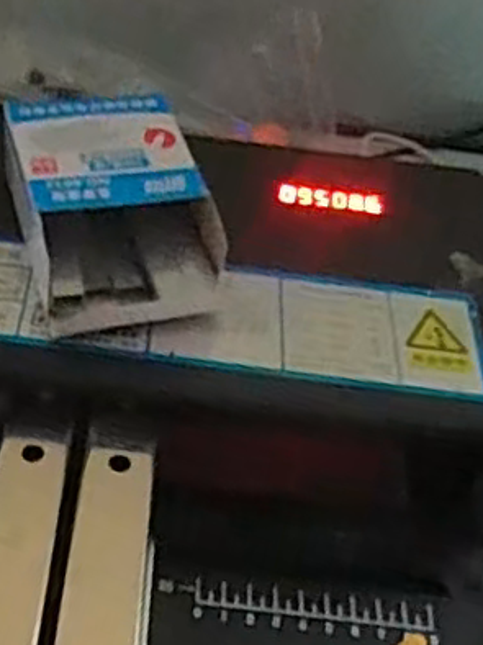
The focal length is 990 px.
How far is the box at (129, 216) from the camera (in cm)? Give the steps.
Edge pixels: (119, 96), (117, 329)
True size: about 9.2 cm
Size in the image = sqrt((119 - 117)^2 + (329 - 96)^2) = 233 px
Depth = focal length * true size / size in the image = 990 * 9.2 / 233 = 39.1 cm
